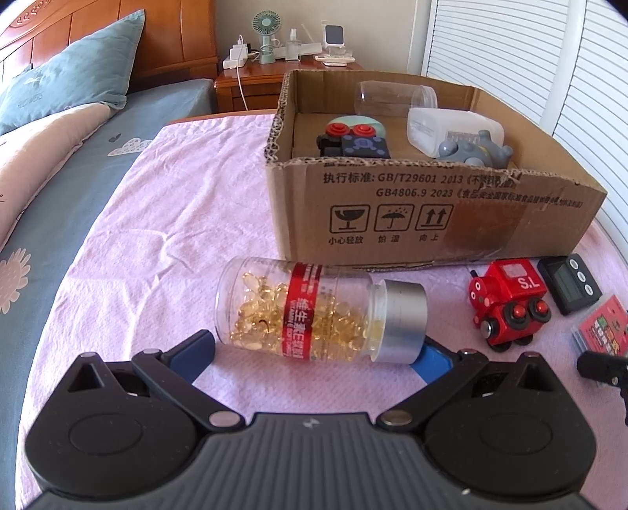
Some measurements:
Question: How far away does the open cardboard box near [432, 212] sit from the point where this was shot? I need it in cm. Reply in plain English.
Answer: From the viewpoint of this photo, the open cardboard box near [432, 212] is 14.7 cm away.

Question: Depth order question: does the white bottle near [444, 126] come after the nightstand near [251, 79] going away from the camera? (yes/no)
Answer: no

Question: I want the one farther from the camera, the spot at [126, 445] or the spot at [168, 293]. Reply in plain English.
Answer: Between the spot at [168, 293] and the spot at [126, 445], the one that lies farther from the camera is the spot at [168, 293].

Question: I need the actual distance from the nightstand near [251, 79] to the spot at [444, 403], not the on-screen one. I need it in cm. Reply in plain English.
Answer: The Euclidean distance from the nightstand near [251, 79] to the spot at [444, 403] measures 88.9 cm.

